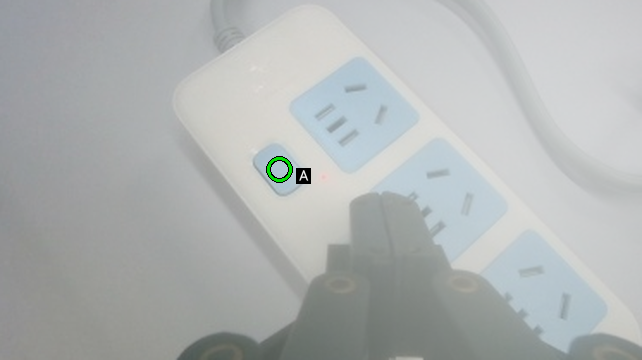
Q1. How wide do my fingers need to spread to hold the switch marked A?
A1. The switch marked A is roughly 0.4 in across.

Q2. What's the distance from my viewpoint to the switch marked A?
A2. In camera coordinates, the switch marked A has a depth of 4.9 in.

